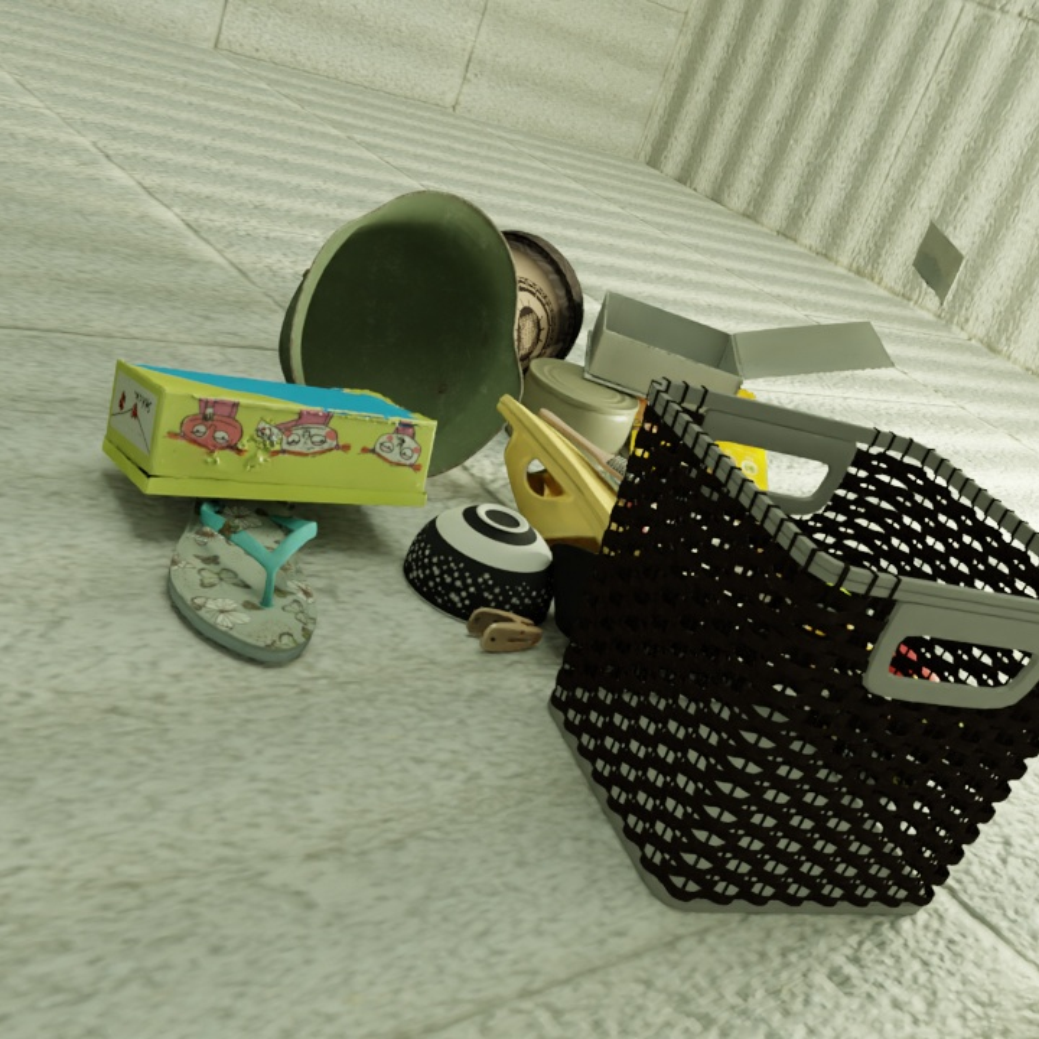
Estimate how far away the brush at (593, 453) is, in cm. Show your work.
Opposite edges: (541, 407), (621, 487)
True size across the line of sight ≈ 9.9 cm
Apparent size = √((621 − 541)² + (487 − 407)²) = 113 px
Focal length ≈ 1320 px
Distance from the camera = focal length × true size / apparent size = 1320 × 9.9 / 113 = 115.6 cm
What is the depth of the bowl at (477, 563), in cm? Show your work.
Opposite edges: (402, 563), (551, 563)
True size across the line of sight ≈ 11.6 cm
Apparent size = 551 − 402 = 149 px
Distance from the camera = focal length × true size / apparent size = 1320 × 11.6 / 149 = 102.8 cm
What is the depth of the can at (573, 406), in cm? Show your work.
Opposite edges: (525, 373), (631, 429)
True size across the line of sight ≈ 12.8 cm
Apparent size = √((631 − 525)² + (429 − 373)²) = 120 px
Distance from the camera = focal length × true size / apparent size = 1320 × 12.8 / 120 = 140.8 cm
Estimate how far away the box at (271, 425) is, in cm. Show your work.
Opposite edges: (106, 425), (429, 463)
True size across the line of sight ≈ 24.6 cm
Apparent size = √((429 − 106)² + (463 − 425)²) = 325 px
Distance from the camera = focal length × true size / apparent size = 1320 × 24.6 / 325 = 99.9 cm
